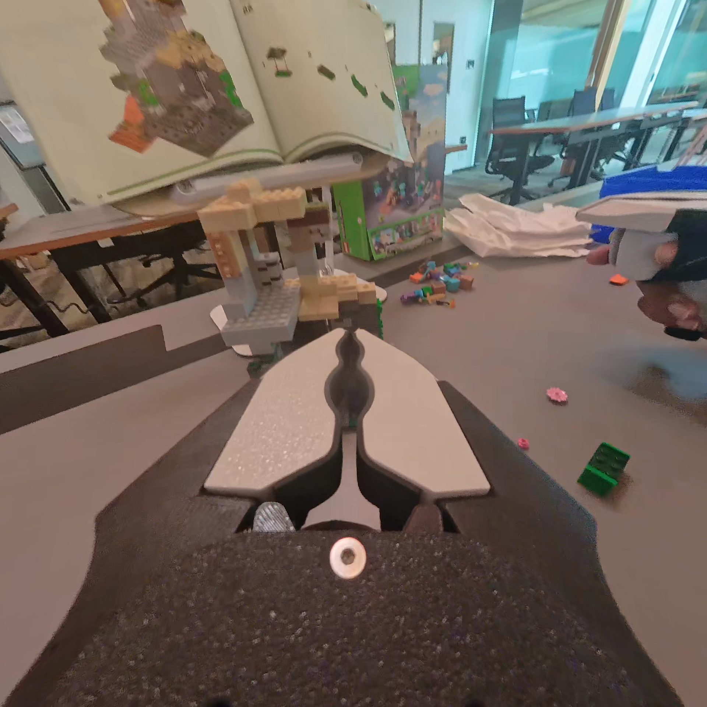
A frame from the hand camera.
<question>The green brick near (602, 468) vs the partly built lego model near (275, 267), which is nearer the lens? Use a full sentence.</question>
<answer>Of the green brick near (602, 468) and the partly built lego model near (275, 267), nearest the camera position is the green brick.</answer>
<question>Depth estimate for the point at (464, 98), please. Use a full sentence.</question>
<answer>The point at (464, 98) sits 4988 mm from the camera.</answer>
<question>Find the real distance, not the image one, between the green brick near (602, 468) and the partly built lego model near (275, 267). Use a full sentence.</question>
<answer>From the green brick near (602, 468) to the partly built lego model near (275, 267) it is 273 mm.</answer>
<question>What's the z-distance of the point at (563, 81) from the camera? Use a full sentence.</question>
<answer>From the look of it, the point at (563, 81) is 4467 mm from the camera.</answer>
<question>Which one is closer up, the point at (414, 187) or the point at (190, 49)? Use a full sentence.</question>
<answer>Comparing how far the point at (414, 187) and the point at (190, 49) are from the camera, the nearer is the point at (190, 49).</answer>
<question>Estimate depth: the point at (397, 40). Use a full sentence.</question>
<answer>From the viewpoint of this photo, the point at (397, 40) is 4060 mm away.</answer>
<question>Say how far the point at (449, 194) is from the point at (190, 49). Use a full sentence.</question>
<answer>In the real scene, the point at (449, 194) and the point at (190, 49) are separated by 4629 mm, point to point.</answer>
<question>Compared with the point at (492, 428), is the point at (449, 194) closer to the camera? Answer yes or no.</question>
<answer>no</answer>
